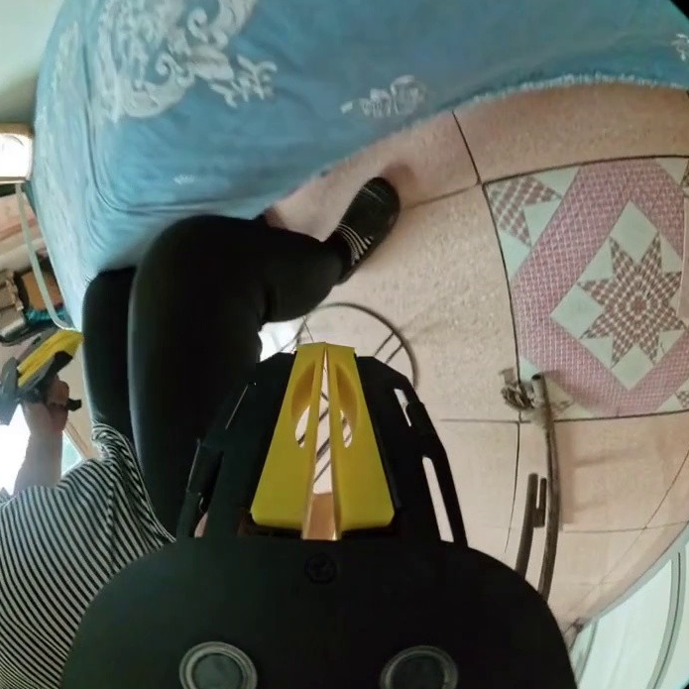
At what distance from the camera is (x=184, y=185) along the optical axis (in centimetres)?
32.2

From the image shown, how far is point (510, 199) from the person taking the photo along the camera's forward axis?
573mm

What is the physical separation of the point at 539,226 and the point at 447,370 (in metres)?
0.521

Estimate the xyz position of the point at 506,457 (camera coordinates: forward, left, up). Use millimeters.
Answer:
(915, -631, -425)

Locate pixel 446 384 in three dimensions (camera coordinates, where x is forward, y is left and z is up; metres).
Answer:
(0.915, -0.353, -0.134)

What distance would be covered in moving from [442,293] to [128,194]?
0.777m

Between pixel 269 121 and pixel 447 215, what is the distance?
22.08 inches

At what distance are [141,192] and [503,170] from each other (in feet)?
2.494

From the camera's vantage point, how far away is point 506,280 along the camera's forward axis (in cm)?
67.0

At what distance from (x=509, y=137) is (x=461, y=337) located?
1.888 ft

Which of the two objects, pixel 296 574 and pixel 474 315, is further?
pixel 474 315

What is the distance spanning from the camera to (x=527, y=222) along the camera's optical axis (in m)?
0.575

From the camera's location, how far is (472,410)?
90.8cm

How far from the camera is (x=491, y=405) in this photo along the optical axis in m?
0.860

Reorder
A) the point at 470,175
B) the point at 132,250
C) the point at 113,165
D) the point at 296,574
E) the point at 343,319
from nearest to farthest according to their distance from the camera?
the point at 296,574, the point at 113,165, the point at 132,250, the point at 470,175, the point at 343,319

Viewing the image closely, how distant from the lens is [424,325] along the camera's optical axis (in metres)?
0.856

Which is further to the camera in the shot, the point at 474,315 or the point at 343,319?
the point at 343,319

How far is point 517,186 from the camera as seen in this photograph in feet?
1.796

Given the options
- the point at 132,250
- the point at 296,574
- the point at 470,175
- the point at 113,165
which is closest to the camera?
the point at 296,574

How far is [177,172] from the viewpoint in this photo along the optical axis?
0.290 m

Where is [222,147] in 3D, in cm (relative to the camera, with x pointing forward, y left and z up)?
(27.1, 14.5, 24.6)

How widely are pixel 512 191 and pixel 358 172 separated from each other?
0.427 metres

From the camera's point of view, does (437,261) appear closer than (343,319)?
Yes
